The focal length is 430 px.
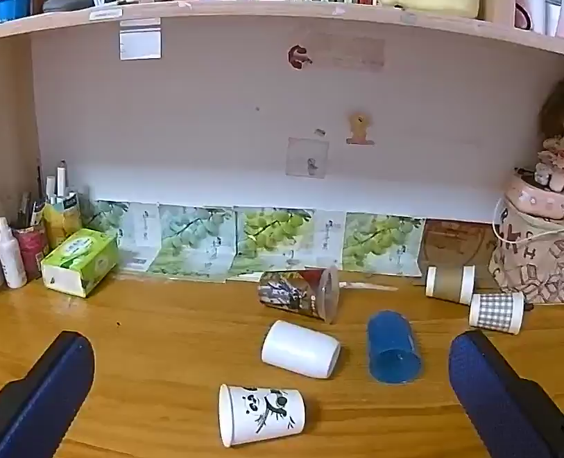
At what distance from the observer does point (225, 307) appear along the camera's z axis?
66.2cm

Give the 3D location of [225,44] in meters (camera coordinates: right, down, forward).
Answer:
(-0.094, -0.310, 0.662)

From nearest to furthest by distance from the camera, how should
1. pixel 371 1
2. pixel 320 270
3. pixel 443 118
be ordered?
pixel 371 1 < pixel 320 270 < pixel 443 118

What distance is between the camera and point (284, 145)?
0.731m

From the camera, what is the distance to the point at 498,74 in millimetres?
645

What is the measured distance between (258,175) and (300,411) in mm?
448

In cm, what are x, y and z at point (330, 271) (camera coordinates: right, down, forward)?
(7.6, 6.7, 65.8)

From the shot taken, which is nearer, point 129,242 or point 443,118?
point 443,118

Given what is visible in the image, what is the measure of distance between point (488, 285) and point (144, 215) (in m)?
0.679

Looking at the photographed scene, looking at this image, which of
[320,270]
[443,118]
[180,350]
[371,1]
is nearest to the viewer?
[371,1]

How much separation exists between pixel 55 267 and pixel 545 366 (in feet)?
2.598

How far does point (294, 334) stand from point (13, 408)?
474mm

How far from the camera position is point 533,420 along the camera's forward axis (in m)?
0.065

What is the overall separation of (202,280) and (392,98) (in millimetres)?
455

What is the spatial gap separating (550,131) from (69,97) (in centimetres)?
90.0

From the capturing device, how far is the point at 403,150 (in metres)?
0.719

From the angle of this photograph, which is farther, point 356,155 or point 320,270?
point 356,155

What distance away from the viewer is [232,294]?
69.8cm

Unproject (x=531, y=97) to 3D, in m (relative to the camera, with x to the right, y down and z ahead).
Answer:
(0.461, -0.236, 0.655)

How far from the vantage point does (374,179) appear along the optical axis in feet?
2.447

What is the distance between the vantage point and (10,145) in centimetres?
65.5

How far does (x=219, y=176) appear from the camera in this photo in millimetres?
762
